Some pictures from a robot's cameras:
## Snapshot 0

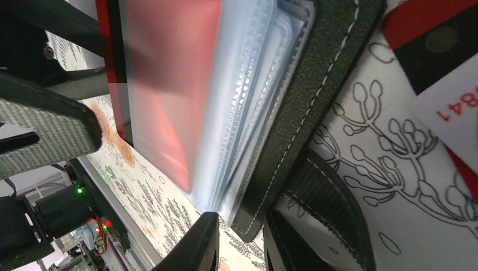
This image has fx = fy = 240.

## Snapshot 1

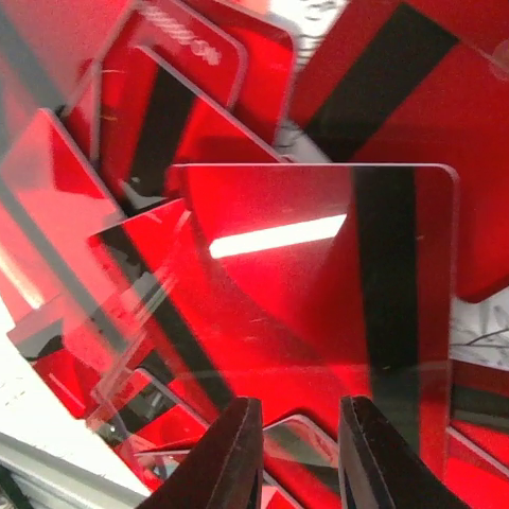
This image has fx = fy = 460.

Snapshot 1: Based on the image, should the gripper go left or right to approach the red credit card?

Left.

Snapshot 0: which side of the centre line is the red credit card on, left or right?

Right.

